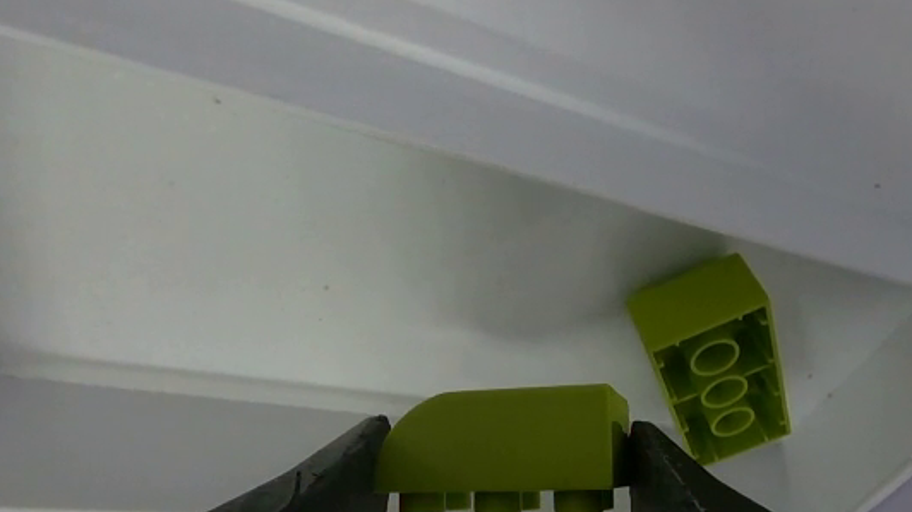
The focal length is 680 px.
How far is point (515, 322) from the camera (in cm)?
17.9
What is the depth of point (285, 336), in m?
0.167
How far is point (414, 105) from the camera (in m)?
0.114
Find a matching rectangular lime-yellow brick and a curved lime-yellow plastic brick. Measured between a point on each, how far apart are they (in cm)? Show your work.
Matching rectangular lime-yellow brick: pixel (714, 358), depth ≈ 17.2 cm
Curved lime-yellow plastic brick: pixel (504, 435), depth ≈ 13.0 cm
Difference in the image plane ≈ 5.4 cm
Depth difference = 17.2 - 13.0 = 4.2 cm
Total distance = √(difference in the image plane² + depth difference²) = √(5.4² + 4.2²) = 6.8 cm
